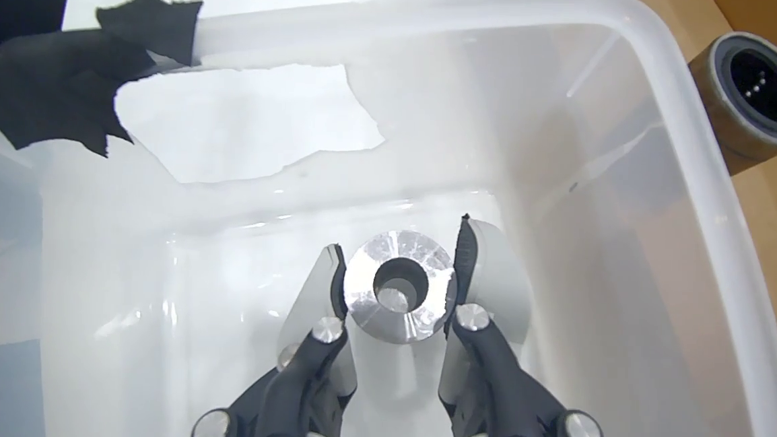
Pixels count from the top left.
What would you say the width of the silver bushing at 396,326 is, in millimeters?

about 34 mm

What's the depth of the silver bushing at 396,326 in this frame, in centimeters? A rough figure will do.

about 10 cm

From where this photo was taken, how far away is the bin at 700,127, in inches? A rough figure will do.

about 3 in

